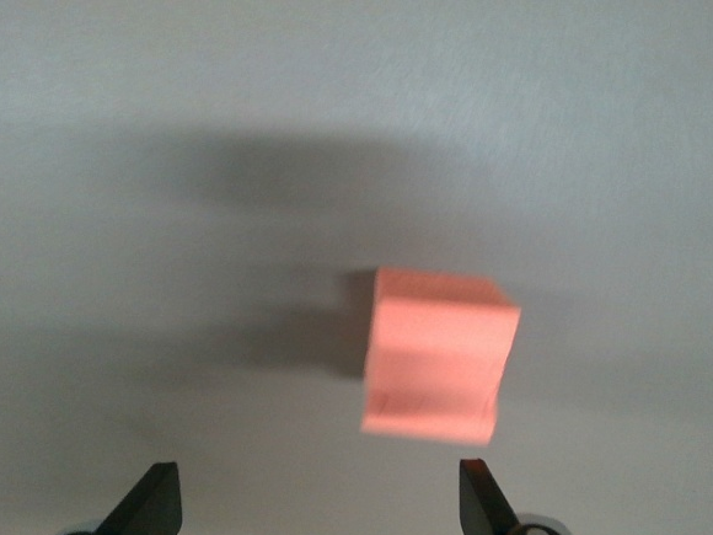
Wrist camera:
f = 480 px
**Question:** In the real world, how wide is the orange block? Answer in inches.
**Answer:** About 2.3 inches.

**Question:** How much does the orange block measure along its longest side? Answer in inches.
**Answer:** About 3.2 inches.

